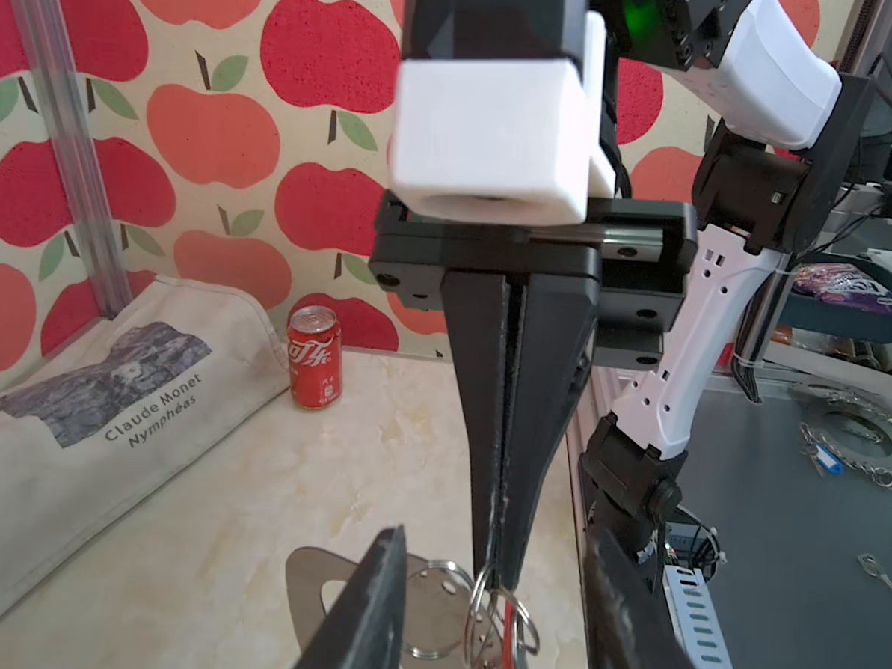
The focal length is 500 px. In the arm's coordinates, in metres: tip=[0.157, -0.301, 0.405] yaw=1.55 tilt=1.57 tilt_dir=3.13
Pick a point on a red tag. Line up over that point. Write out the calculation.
Red tag: pixel (513, 639)
Spot straight below the gripper: below the image
Gap right in the image ≈ 0.009 m
Gap up in the image ≈ 0.013 m
Image right, in the arm's axes = (cos(yaw), sin(yaw)) = (cos(1.55), sin(1.55)) = (0.021, 1.000)
Image up, in the arm's axes = (-sin(yaw), cos(yaw)) = (-1.000, 0.021)
Move = gap right * image right + gap up * image up = 0.009 * (0.021, 1.000) + 0.013 * (-1.000, 0.021) = (-0.013, 0.009) m
Target = tip + move = (0.157, -0.301) + (-0.013, 0.009) = (0.144, -0.292) m
Distance to move = sqrt((-0.013)^2 + 0.009^2) = 0.016 m
Lined up before moving (within 0.02 m)? 0.016 < 0.02, so yes
